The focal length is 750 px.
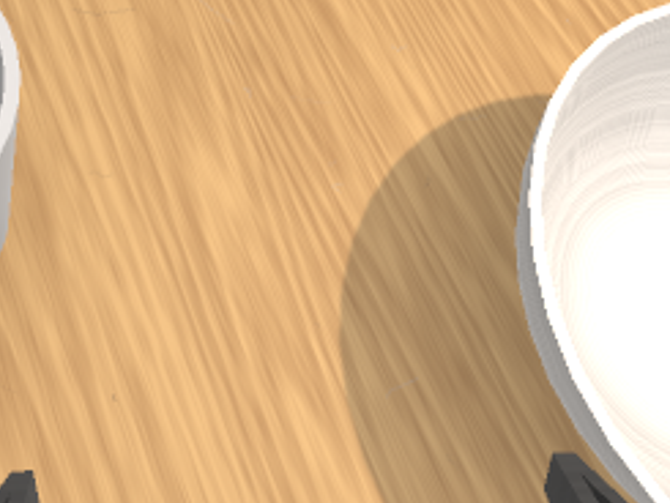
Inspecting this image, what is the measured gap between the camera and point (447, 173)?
25.3cm

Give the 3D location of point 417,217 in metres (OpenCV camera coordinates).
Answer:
(0.025, -0.012, 0.245)

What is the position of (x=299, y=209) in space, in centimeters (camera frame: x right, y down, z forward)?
(-1.1, -1.4, 23.5)

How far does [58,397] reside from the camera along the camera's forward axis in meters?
0.20

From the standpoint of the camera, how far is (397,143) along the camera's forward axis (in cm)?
25.1

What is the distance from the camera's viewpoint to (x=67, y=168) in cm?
21.6

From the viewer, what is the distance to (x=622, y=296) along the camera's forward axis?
253 millimetres

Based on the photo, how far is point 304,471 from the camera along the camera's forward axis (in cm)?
21.3

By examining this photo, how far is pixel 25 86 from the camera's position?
22.0 cm

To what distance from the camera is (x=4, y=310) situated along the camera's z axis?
0.658 feet

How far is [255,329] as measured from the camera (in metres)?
0.22
